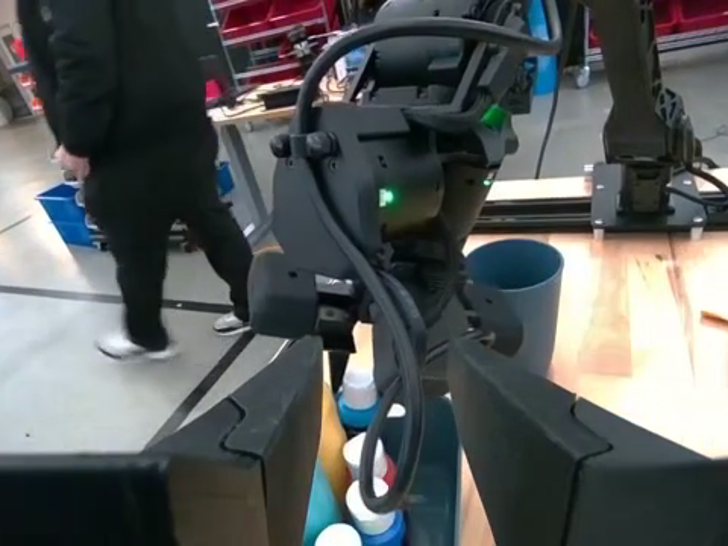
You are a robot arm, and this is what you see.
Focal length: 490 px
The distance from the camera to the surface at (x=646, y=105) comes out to 21.1 inches.
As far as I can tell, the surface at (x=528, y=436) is 2.8 inches from the camera.
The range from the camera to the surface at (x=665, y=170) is 23.8 inches.
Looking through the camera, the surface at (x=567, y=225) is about 26.5 inches away.
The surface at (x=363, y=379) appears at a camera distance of 14.2 inches.
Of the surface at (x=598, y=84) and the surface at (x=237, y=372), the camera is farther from the surface at (x=598, y=84).
